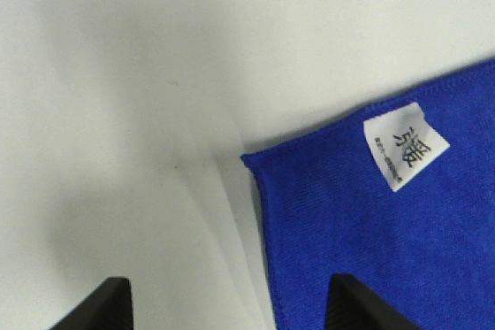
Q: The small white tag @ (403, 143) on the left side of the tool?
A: No.
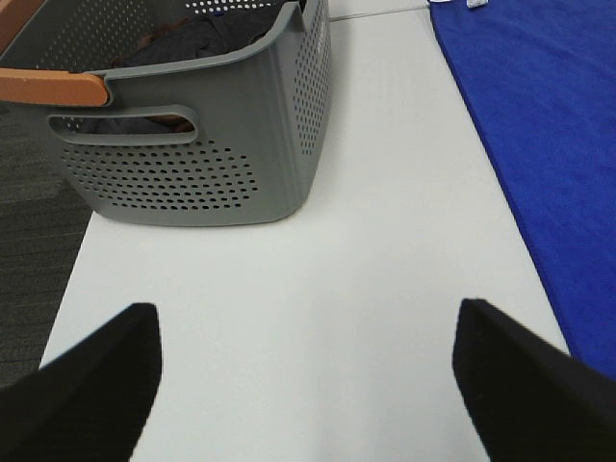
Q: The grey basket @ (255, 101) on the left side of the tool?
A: Yes.
